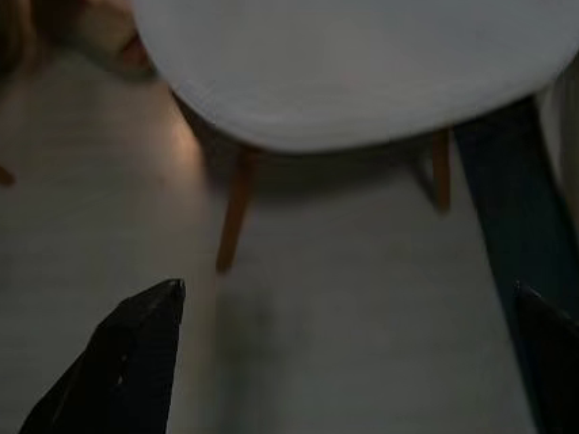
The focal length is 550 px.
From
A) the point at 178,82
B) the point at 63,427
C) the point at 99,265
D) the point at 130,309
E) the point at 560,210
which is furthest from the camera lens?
the point at 99,265

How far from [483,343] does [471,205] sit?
0.217 m

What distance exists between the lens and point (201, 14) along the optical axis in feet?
1.502

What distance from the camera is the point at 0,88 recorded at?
91.1 centimetres

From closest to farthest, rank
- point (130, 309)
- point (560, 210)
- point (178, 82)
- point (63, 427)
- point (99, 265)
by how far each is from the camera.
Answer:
point (63, 427) < point (130, 309) < point (178, 82) < point (560, 210) < point (99, 265)

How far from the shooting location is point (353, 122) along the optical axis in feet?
1.387

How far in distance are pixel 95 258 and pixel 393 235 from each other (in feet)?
1.457

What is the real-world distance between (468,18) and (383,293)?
42.9cm

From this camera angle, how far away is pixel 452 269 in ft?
2.661

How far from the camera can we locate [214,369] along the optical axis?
0.753 m

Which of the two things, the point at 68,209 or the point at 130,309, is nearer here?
the point at 130,309

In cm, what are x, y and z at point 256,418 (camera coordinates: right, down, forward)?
(-4.3, 27.2, 73.5)

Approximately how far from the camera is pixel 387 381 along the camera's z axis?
75.9 centimetres

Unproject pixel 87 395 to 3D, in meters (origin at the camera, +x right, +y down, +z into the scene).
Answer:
(-0.027, 0.024, 0.074)

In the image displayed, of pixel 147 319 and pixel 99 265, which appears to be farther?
pixel 99 265

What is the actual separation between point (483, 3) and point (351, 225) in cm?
41.3

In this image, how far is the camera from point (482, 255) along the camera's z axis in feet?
2.697

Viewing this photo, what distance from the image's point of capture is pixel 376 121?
42.5cm

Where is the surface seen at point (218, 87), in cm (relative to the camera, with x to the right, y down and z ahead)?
(-5.4, -10.0, 42.7)

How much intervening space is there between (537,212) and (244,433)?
48.2 cm

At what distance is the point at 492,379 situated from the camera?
0.760 metres

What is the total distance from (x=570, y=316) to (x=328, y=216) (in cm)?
75.5

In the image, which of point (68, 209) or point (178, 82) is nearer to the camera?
point (178, 82)
